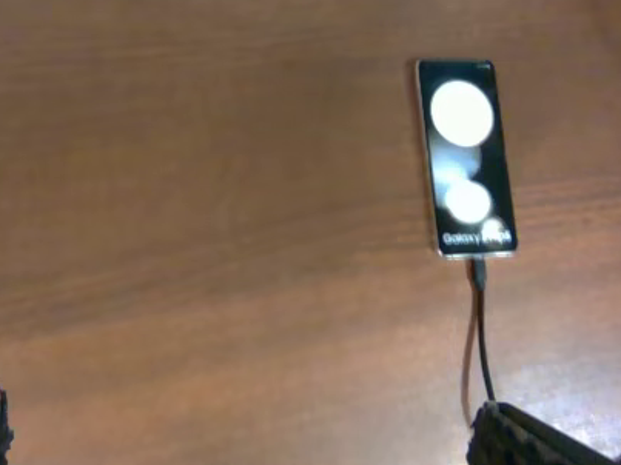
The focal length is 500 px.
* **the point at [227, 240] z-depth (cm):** 36.4
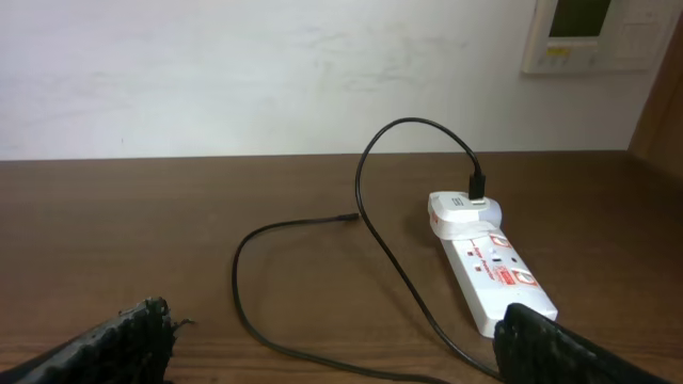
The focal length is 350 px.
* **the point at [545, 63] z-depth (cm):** 56.1
